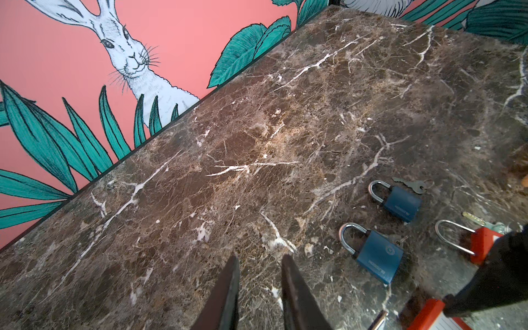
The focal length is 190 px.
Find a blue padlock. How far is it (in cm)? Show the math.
Position in the image: (402, 204)
Edge pixels: (386, 209), (399, 187)
Apparent size = sqrt((399 - 386)**2 + (209 - 187)**2) = 26 px
Real size ~ 3.6 cm
Depth = focal length * real size / apparent size = 190 * 3.6 / 26 = 26.3 cm
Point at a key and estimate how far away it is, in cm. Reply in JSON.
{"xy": [417, 186], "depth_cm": 27.4}
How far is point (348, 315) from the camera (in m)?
0.21
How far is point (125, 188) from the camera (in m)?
0.36
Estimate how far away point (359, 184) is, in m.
0.29
